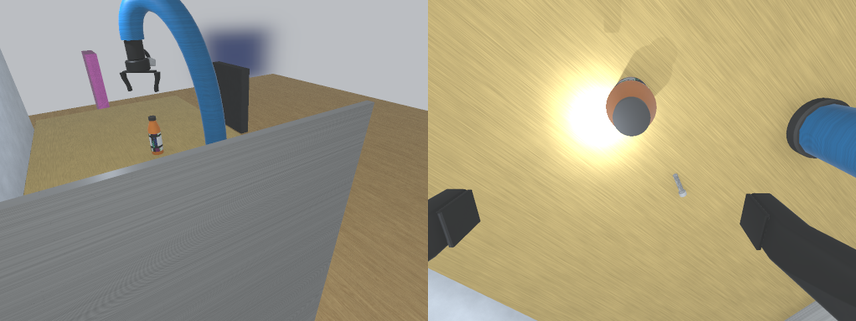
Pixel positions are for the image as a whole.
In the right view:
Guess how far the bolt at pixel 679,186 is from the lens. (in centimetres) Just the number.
37.8
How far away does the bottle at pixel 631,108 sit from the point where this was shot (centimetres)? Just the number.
18.1
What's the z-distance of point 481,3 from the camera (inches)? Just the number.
11.1
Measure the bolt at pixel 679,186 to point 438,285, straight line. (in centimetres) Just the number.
49.6
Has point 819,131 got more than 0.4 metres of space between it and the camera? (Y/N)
N
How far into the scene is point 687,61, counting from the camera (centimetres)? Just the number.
31.7
